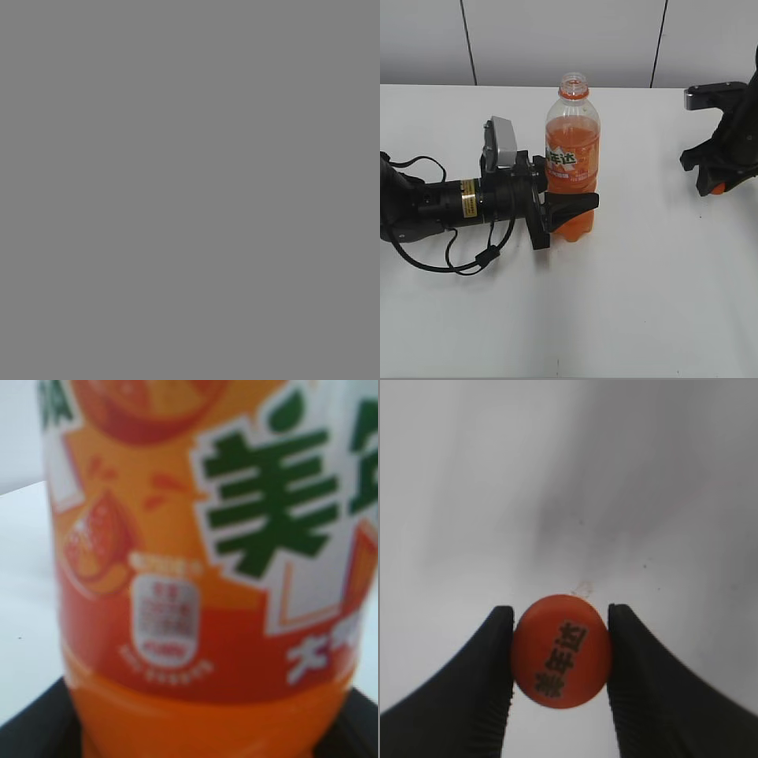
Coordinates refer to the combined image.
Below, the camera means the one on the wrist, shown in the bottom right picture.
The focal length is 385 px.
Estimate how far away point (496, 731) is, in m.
0.092
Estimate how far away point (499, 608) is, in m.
0.116
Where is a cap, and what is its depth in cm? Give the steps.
Location: (560, 651)
Endpoints: (561, 594), (561, 708)
Span in pixels = 708 − 594 = 114 px
True span ≈ 3.0 cm
Depth = focal length × true span / span in pixels = 385 × 3.0 / 114 = 10.1 cm
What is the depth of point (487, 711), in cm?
8.0
